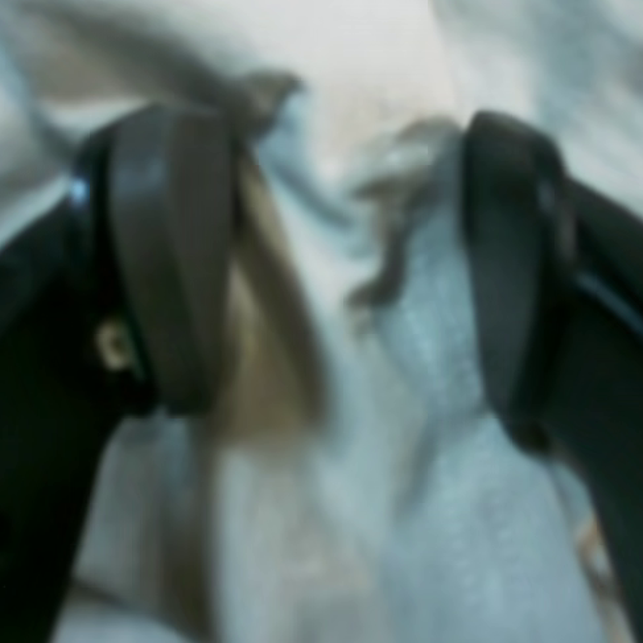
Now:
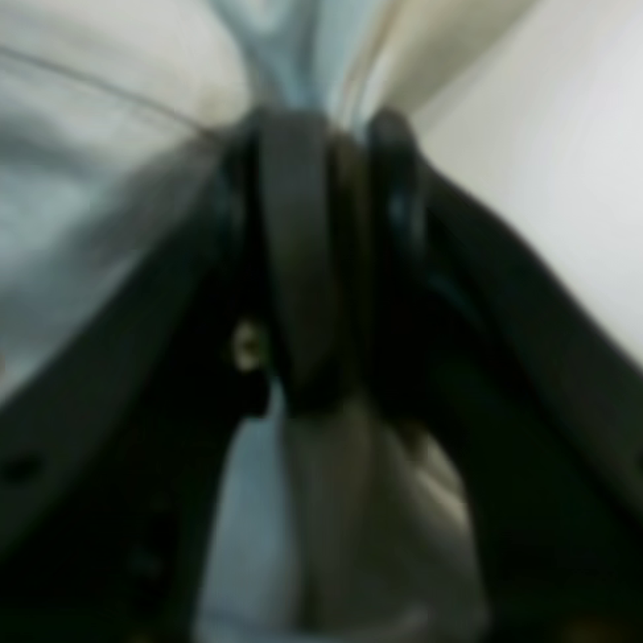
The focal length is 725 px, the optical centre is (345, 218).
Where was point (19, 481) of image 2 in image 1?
on the gripper
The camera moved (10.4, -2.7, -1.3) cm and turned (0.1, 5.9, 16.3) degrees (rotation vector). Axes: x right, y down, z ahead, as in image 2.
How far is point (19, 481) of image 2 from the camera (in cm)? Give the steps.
In image 1: it moves with the camera, so can't triangulate
Depth by eye ≈ 5.5 cm
